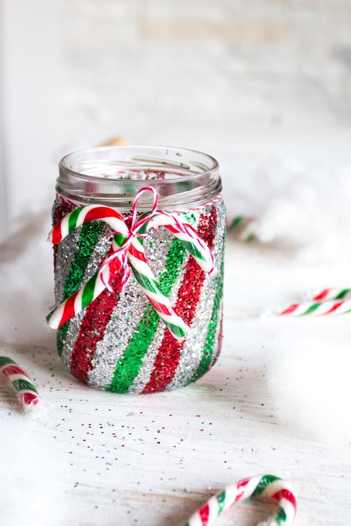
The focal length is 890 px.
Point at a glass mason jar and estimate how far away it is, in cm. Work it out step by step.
Location: (128, 314)
Opposite edges: (140, 146), (140, 392)
Size in the image = 392 − 146 = 246 px
True size ≈ 12.0 cm
Distance from the camera = focal length × true size / size in the image = 890 × 12.0 / 246 = 43.4 cm
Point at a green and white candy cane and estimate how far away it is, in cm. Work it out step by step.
Location: (130, 255)
Opposite edges: (48, 316), (206, 246)
Size in the image = √((206 − 48)² + (316 − 246)²) = 173 px
True size ≈ 7.9 cm
Distance from the camera = focal length × true size / size in the image = 890 × 7.9 / 173 = 40.6 cm
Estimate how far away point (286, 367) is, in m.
0.43
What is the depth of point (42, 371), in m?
0.47
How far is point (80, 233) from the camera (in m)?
0.42
